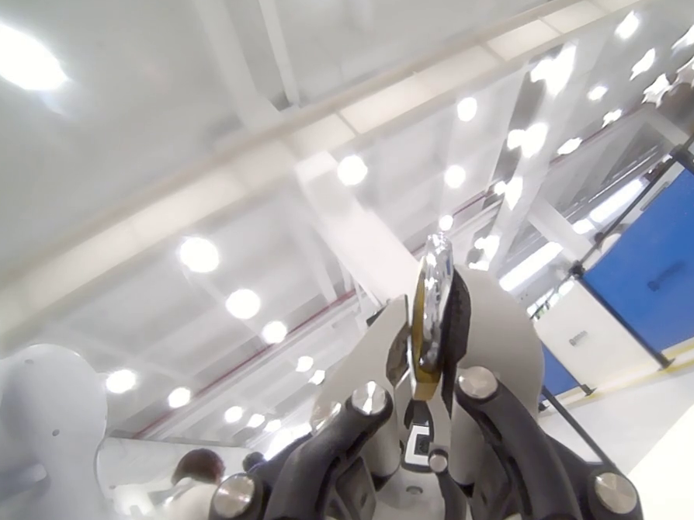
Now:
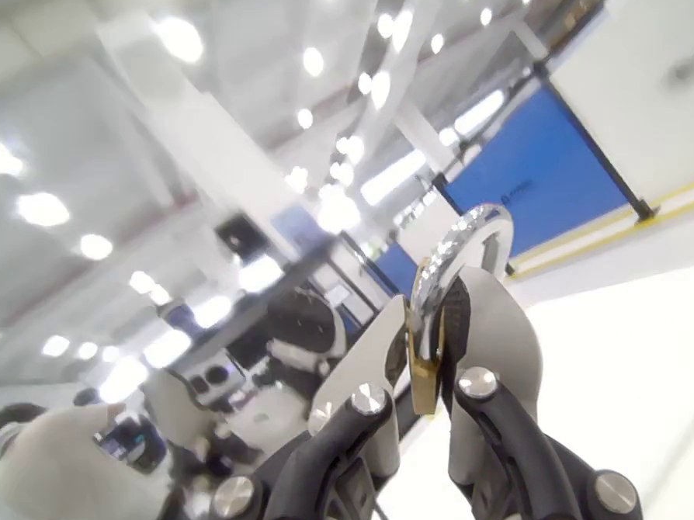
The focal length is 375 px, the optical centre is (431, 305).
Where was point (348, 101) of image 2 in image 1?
[485, 205]
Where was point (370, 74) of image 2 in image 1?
[505, 180]
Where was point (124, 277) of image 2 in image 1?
[292, 358]
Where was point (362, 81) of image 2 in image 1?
[497, 186]
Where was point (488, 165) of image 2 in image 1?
[630, 251]
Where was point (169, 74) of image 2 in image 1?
[342, 197]
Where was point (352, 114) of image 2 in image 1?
[488, 216]
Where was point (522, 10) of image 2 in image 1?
[654, 102]
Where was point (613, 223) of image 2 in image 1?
out of view
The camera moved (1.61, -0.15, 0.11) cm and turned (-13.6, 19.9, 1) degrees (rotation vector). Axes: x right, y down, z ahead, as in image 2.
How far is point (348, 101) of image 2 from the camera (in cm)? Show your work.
In image 1: (485, 205)
Lens distortion: small
Corrected for the turn = (485, 205) rotated by (13.6, -19.9, -1) degrees = (349, 99)
Shift in y = 99 - 101 = -2 px, too small to triangulate
Depth ≈ 418.5 cm
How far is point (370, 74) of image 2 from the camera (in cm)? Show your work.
In image 1: (505, 180)
Lens distortion: small
Corrected for the turn = (505, 180) rotated by (13.6, -19.9, -1) degrees = (370, 71)
Shift in y = 71 - 74 = -3 px, too small to triangulate
Depth ≈ 403.6 cm
